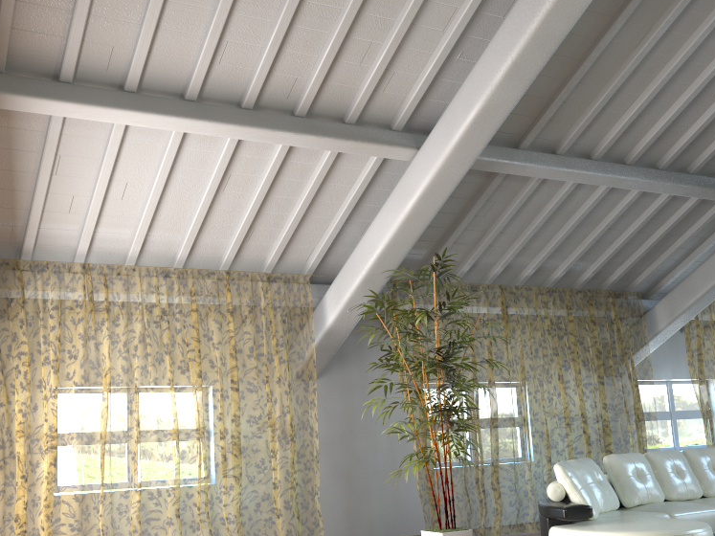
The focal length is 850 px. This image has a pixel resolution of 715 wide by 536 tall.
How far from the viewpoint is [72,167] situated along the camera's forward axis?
624 centimetres

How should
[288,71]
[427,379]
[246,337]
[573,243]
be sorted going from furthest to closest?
[246,337]
[573,243]
[427,379]
[288,71]

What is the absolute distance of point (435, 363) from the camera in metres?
7.18

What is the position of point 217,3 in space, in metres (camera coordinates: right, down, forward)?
(-0.89, -1.69, 5.45)

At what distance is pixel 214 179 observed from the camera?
6.67 metres

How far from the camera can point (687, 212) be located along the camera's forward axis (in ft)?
29.7

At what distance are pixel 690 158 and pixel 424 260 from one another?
2.73m

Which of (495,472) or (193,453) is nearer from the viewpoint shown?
(193,453)

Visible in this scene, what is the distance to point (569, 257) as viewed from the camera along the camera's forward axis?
923cm

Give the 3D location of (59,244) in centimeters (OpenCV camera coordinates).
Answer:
(-243, -19, 686)

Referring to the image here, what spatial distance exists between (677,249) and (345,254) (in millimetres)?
4004

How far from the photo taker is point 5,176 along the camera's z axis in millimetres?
6121

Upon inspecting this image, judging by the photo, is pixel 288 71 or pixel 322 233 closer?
pixel 288 71

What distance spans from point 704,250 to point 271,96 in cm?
593

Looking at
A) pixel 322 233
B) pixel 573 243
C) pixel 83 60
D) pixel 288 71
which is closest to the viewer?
pixel 83 60

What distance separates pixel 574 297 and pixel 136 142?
31.0 ft

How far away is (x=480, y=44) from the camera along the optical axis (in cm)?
642

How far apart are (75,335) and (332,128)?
8.72 meters

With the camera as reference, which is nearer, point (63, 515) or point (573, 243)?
point (573, 243)

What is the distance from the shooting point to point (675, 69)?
7172 mm

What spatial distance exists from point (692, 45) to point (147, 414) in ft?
30.9

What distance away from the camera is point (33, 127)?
19.2 feet

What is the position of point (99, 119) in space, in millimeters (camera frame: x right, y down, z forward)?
(-1717, -988, 5609)
